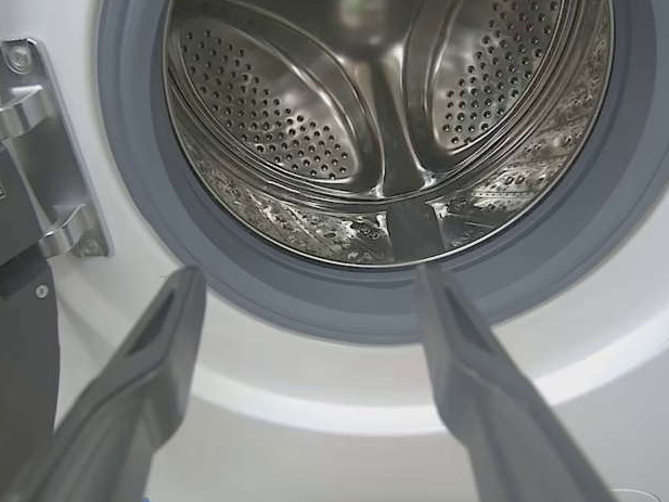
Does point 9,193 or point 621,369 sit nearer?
point 9,193

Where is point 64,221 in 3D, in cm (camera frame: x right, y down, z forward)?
(-16.8, -1.8, 32.9)

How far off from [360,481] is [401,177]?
422 millimetres

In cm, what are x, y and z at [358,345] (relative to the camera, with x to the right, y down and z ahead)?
(1.8, 7.4, 41.6)

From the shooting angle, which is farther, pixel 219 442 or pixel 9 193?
pixel 219 442

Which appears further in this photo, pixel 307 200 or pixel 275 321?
pixel 307 200

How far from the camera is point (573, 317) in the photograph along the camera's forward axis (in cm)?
39.7

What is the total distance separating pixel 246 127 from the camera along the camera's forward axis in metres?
0.725

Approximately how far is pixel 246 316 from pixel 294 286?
42mm

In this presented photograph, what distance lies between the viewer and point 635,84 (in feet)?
1.063

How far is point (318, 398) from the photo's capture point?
1.456 ft

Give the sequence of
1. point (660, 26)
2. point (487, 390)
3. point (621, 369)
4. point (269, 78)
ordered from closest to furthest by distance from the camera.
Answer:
point (487, 390) → point (660, 26) → point (621, 369) → point (269, 78)

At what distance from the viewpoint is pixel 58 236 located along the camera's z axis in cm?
32.2

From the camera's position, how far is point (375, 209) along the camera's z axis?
0.757 m

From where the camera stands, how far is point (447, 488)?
483mm

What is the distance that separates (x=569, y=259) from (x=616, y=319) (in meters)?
0.072

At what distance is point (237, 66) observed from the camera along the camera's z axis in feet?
2.238

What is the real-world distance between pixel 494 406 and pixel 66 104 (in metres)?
0.316

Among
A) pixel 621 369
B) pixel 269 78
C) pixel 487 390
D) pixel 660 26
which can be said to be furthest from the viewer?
pixel 269 78

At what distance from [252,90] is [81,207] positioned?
0.405 metres

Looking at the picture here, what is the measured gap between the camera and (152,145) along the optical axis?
0.326 metres

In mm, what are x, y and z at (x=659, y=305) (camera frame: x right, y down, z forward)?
(232, 39, 384)

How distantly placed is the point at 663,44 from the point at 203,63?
0.542 meters
